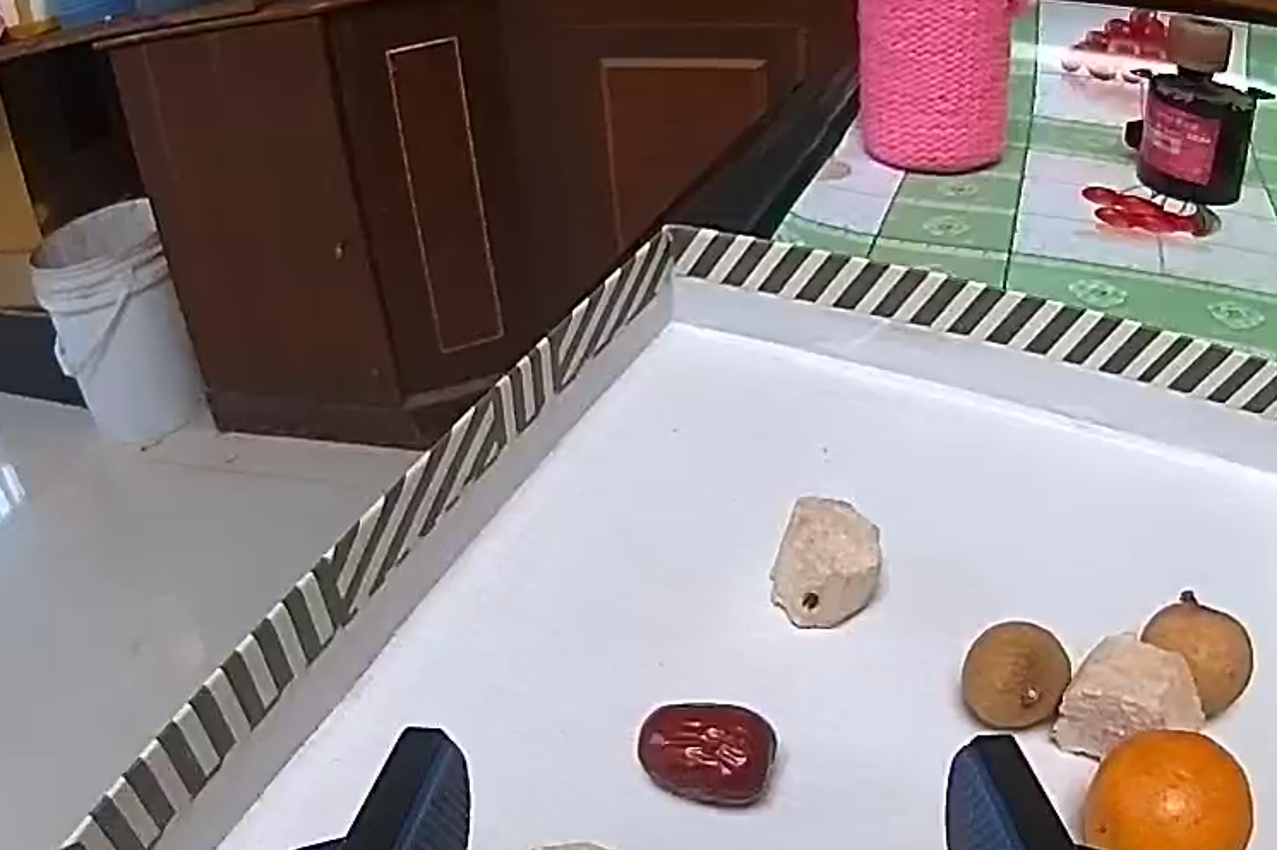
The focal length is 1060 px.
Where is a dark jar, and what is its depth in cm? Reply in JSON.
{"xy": [1193, 117], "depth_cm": 45.3}
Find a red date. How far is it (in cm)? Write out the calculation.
Location: (705, 751)
Opposite edges: (638, 754), (777, 754)
Size in the image = 777 − 638 = 139 px
Real size ≈ 2.8 cm
Distance from the camera = focal length × real size / size in the image = 1060 × 2.8 / 139 = 21.4 cm
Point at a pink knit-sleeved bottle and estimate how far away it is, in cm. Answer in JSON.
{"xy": [933, 14], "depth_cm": 45.2}
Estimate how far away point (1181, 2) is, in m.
1.074
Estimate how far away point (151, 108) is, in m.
1.348
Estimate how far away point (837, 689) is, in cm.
23.6
